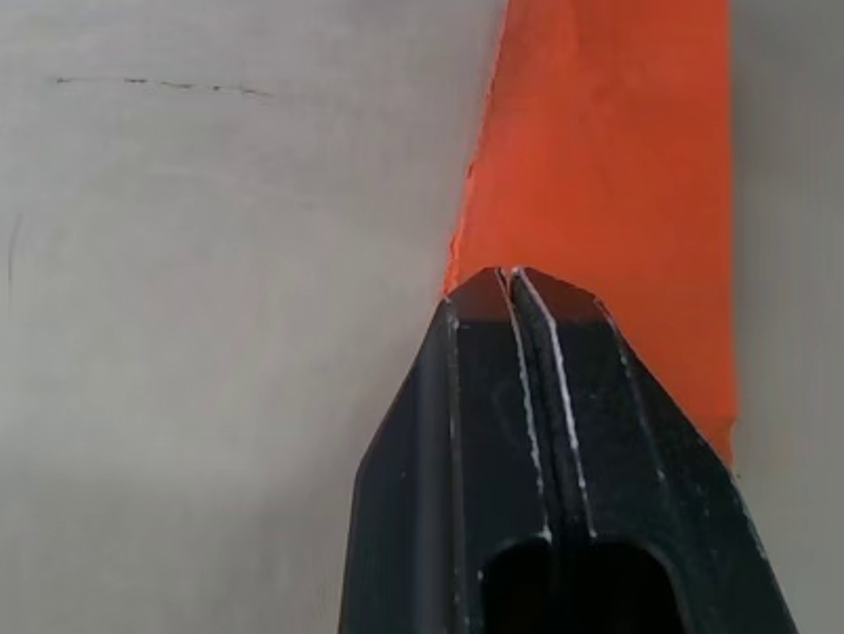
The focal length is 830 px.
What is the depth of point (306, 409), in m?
0.101
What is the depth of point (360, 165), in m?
0.127
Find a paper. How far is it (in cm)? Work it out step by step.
Position in the image: (613, 123)
Endpoints: (460, 208), (732, 204)
Span in pixels = √((732 - 460)² + (208 - 204)²) = 272 px
True span ≈ 3.8 cm
Distance = focal length · true span / span in pixels = 830 · 3.8 / 272 = 11.6 cm
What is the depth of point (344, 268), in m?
0.115
